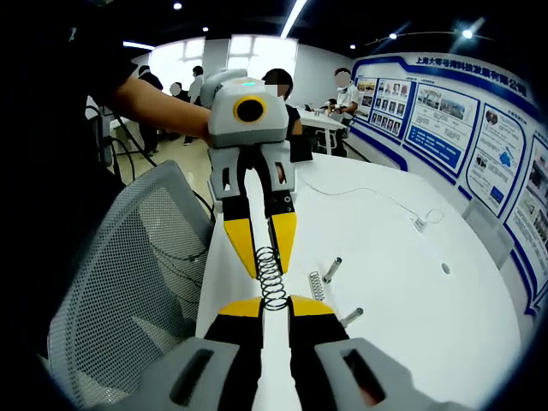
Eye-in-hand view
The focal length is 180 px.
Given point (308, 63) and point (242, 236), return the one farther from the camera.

point (308, 63)

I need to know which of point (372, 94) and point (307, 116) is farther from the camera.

point (372, 94)

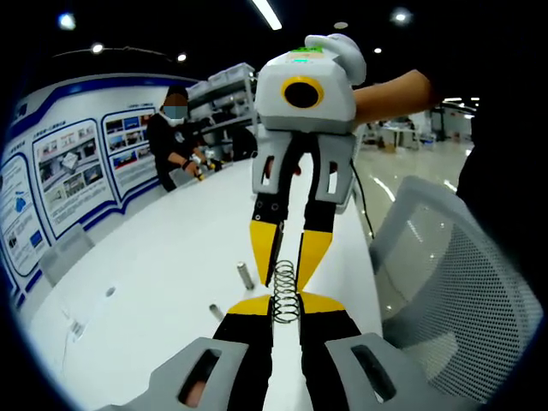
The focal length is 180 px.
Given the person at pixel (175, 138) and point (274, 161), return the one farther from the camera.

the person at pixel (175, 138)

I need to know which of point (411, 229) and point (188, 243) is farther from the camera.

point (188, 243)

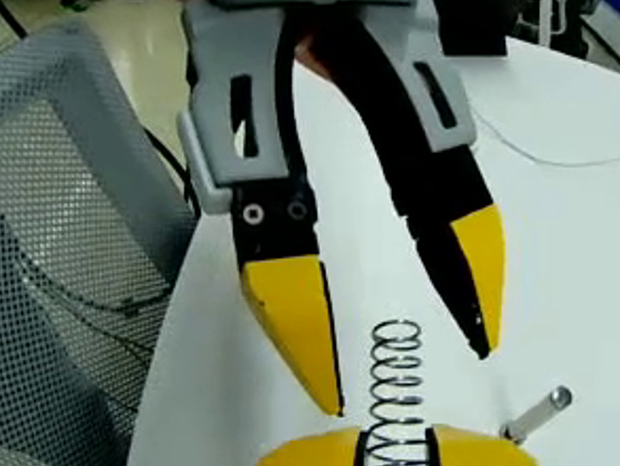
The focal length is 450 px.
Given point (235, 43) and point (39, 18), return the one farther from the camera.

point (39, 18)

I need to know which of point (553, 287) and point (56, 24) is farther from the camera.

point (553, 287)

